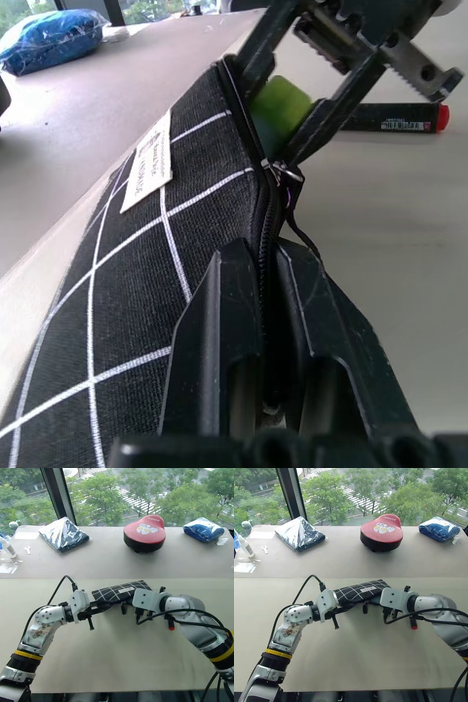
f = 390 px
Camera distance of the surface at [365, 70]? roughly 15.1 cm
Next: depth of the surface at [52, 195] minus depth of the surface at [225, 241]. roughly 17.5 cm
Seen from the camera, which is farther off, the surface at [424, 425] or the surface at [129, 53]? the surface at [129, 53]
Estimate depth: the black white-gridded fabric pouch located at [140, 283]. roughly 11.6 cm
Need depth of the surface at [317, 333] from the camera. roughly 6.4 cm
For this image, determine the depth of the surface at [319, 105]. roughly 15.7 cm
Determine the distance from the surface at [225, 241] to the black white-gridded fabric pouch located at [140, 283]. roughly 3.1 cm
